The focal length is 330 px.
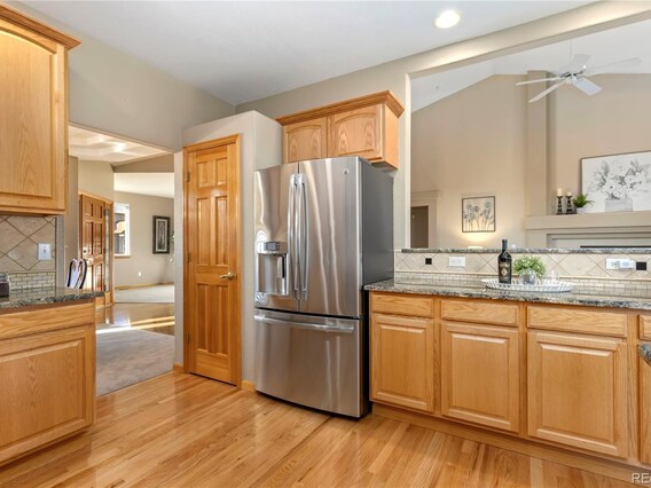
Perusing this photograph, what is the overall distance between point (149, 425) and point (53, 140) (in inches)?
76.2

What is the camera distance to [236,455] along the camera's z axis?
75.3 inches

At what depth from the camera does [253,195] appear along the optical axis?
9.18ft

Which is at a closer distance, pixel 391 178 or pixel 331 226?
pixel 331 226

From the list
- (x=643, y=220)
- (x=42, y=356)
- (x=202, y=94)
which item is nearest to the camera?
(x=42, y=356)

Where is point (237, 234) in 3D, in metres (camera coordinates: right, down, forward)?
(-0.75, -0.08, 2.87)

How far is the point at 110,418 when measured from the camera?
2.35 metres

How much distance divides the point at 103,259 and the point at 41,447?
18.8 feet

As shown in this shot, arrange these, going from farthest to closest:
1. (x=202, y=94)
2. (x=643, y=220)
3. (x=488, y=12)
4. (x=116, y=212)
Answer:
(x=116, y=212)
(x=643, y=220)
(x=202, y=94)
(x=488, y=12)

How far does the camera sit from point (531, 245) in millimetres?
5212

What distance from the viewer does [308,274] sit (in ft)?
7.98

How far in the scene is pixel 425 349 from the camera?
208 cm

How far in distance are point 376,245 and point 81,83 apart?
2.58 meters

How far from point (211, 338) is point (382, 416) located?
167 cm

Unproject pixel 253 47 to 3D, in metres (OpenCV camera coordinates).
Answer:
(-0.60, -1.66, 2.79)

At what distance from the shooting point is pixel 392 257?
2.81 metres

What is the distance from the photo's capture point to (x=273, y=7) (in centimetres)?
231

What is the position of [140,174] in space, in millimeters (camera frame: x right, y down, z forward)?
(-3696, -1391, 6720)

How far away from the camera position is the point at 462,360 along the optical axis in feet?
6.42

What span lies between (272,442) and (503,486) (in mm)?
1295

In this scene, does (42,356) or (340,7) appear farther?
(340,7)

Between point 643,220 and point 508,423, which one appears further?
point 643,220

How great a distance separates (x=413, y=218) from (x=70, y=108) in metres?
5.45
